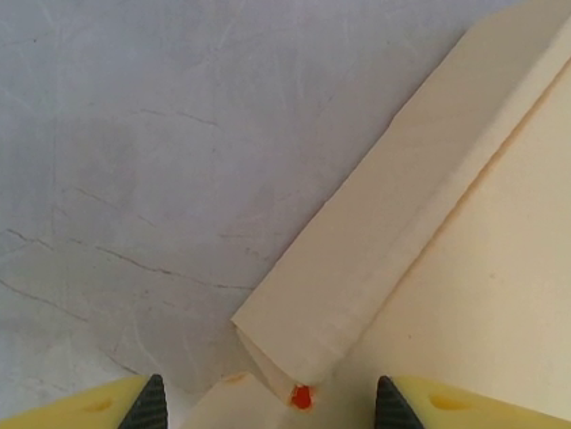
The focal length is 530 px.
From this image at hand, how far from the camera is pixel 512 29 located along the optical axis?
0.410 feet

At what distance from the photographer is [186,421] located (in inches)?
4.76

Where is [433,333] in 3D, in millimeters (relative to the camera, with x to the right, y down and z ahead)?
(28, 23, 104)

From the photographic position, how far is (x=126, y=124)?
112 millimetres

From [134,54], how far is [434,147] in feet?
0.22

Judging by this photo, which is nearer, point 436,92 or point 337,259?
point 337,259

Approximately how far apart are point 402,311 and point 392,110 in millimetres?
58

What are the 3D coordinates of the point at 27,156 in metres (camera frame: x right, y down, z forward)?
(-0.052, -0.012, 0.105)

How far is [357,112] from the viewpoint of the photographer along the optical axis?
133 millimetres

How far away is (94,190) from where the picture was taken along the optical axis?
0.362 feet

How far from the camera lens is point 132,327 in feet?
0.38

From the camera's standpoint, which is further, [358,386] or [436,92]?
[436,92]

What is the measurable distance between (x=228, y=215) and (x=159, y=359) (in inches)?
1.40

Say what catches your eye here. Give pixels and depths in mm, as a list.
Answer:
- paper box (545,255): 114 mm

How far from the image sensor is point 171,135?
0.12m

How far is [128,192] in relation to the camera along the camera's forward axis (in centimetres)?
11.3

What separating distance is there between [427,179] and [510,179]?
0.055ft
